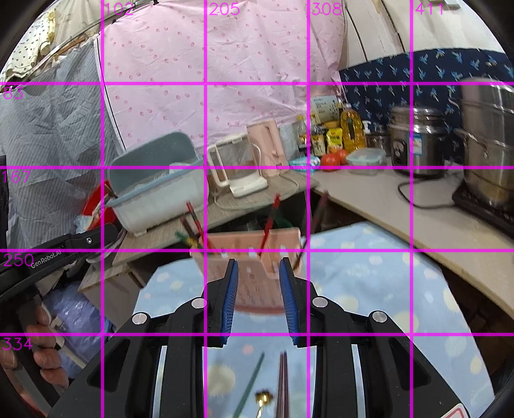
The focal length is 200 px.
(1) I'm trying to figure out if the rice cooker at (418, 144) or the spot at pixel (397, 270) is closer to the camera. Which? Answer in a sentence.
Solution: The spot at pixel (397, 270) sits closer.
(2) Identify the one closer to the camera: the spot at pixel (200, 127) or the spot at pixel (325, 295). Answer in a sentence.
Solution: The spot at pixel (325, 295) is closer.
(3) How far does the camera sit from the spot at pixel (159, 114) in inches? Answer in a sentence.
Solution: It's roughly 29.6 in from the lens.
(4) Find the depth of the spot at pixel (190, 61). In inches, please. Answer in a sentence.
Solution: It's 26.9 in away.
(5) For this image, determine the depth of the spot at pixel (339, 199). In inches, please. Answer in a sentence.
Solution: Its depth is about 23.5 in.
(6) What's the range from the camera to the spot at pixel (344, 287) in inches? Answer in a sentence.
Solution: The spot at pixel (344, 287) sits about 13.7 in away.
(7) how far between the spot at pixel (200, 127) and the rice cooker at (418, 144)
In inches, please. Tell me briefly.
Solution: Estimated: 35.8 in.
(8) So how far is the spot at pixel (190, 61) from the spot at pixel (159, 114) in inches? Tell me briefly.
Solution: Just about 11.9 in.
